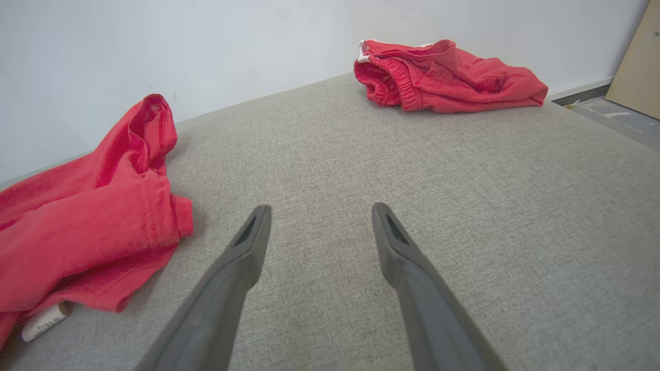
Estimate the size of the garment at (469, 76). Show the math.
True size: about 18.4 cm
Opposite edges: (356, 76), (535, 76)
Size in pixels = 535 - 356 = 179 px
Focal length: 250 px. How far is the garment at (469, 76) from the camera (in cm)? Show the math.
Depth = focal length * true size / size in pixels = 250 * 18.4 / 179 = 25.7 cm
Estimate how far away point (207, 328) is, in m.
0.06
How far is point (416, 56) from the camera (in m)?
0.23
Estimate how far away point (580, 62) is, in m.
0.70
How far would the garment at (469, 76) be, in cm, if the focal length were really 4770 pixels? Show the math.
Depth = focal length * true size / size in pixels = 4770 * 18.4 / 179 = 490.3 cm
